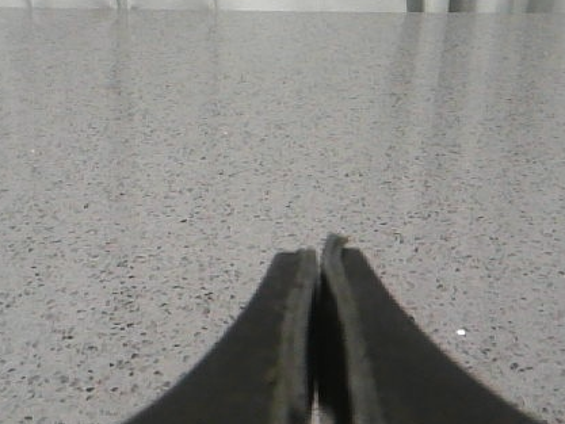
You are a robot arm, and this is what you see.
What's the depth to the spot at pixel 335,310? 99 millimeters
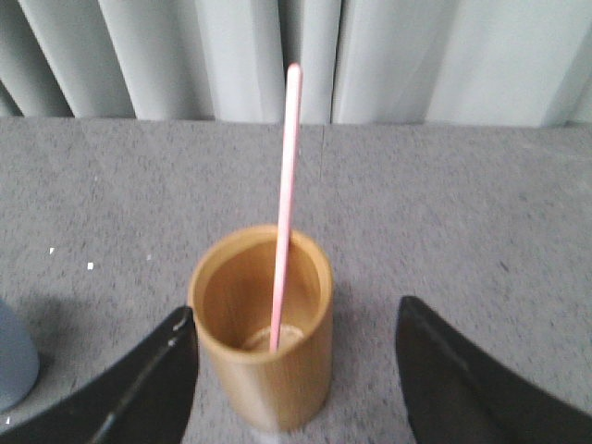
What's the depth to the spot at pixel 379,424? 322 millimeters
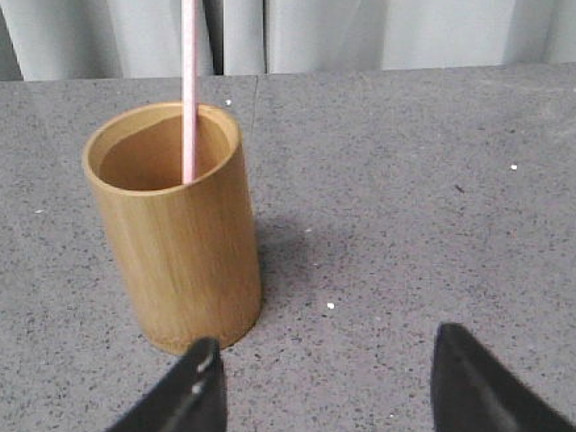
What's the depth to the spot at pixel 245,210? 354 millimeters
